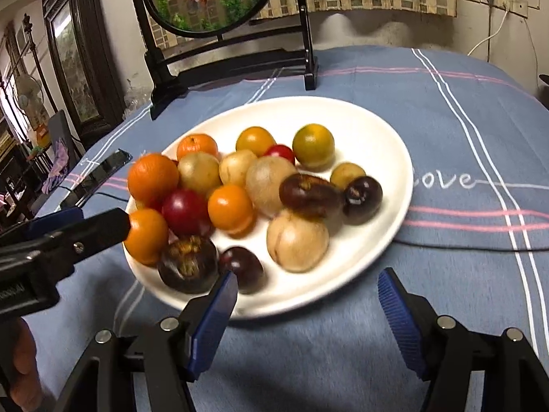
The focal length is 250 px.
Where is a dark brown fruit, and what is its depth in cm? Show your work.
Location: (309, 196)
Edge pixels: (279, 189), (342, 204)
Apparent size = sqrt((342 - 279)^2 + (204 - 189)^2) = 65 px
True size: about 3.8 cm
Distance from the camera = focal length * true size / apparent size = 250 * 3.8 / 65 = 14.6 cm
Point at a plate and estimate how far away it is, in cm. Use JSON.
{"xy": [366, 140], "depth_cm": 22.5}
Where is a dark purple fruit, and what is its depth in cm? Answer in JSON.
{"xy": [188, 263], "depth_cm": 14.3}
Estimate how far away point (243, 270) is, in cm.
13.8
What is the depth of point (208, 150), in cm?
23.4
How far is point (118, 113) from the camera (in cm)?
113.8
